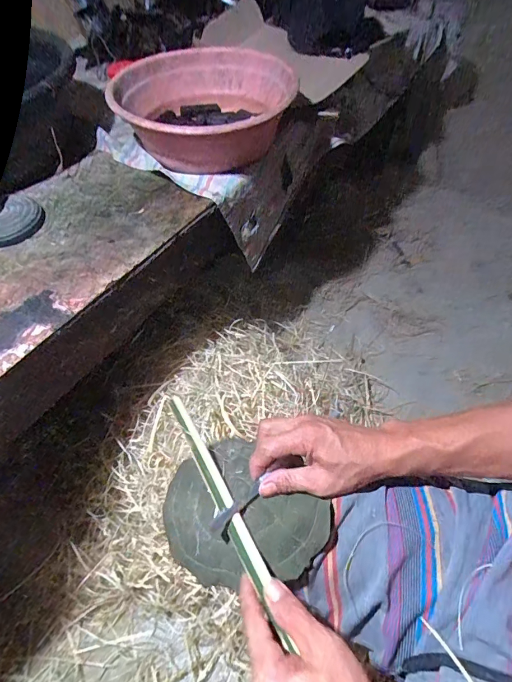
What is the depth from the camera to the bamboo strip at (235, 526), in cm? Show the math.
Edges: (170, 399), (298, 655)
Real size across the view ≈ 28.9 cm
Size in the image = sqrt((298 - 170)^2 + (655 - 399)^2) = 286 px
Focal length ≈ 390 px
Distance = focal length * real size / size in the image = 390 * 28.9 / 286 = 39.4 cm
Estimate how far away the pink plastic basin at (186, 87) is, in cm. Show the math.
Edges: (104, 93), (297, 93)
Real size across the view ≈ 33.8 cm
Size in the image = 297 - 104 = 193 px
Distance = focal length * real size / size in the image = 390 * 33.8 / 193 = 68.3 cm
